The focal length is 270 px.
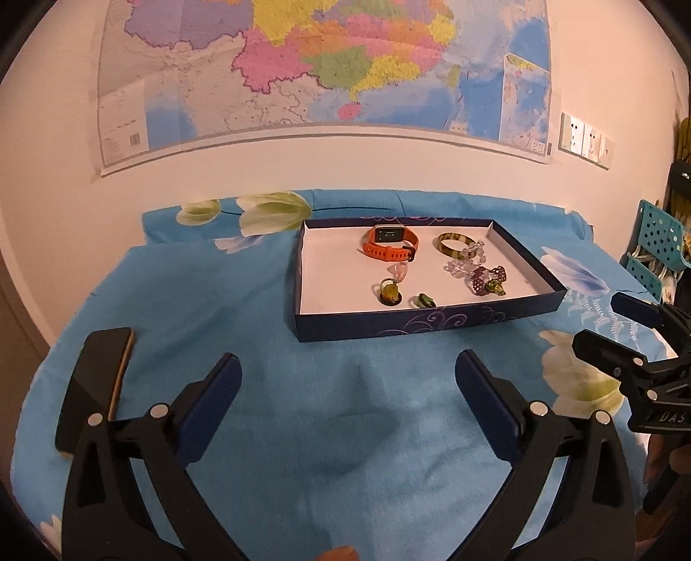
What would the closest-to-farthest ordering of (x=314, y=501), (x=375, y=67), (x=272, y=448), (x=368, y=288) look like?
(x=314, y=501)
(x=272, y=448)
(x=368, y=288)
(x=375, y=67)

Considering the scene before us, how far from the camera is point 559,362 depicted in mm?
187

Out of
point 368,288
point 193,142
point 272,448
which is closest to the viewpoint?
point 272,448

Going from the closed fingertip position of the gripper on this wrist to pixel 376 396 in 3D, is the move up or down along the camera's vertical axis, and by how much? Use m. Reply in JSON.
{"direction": "down", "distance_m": 0.050}

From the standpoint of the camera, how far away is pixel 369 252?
12.77 inches

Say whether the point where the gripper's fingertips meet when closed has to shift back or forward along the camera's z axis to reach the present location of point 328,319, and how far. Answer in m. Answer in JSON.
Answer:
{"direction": "forward", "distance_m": 0.075}

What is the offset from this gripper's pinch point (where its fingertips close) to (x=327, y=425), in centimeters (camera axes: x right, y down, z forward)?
(-1.3, 6.3, 2.8)

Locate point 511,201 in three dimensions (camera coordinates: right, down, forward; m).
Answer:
(0.333, -0.156, 0.447)

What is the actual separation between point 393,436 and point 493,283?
211 mm

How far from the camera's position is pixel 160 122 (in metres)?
0.312

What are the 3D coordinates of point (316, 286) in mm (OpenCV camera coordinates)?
(-33, 8, 280)

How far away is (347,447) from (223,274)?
23.9cm

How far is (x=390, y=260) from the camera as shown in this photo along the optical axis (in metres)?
0.321

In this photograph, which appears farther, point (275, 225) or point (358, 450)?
point (275, 225)

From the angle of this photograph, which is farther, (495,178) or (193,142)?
(495,178)

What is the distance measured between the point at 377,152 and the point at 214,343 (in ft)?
1.188

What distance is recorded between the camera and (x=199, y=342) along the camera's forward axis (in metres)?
0.207

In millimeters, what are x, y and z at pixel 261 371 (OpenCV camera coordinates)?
(-67, 72, 191)

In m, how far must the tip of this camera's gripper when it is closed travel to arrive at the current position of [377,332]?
0.094

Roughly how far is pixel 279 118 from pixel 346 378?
37.5cm

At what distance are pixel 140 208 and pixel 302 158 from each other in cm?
33.7

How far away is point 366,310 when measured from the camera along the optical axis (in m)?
0.252

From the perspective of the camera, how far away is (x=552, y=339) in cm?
21.1

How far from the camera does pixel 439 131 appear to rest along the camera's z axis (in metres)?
0.379

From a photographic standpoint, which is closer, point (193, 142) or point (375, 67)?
point (375, 67)

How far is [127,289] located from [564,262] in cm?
66.3

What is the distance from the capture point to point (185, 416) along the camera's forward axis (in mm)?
61
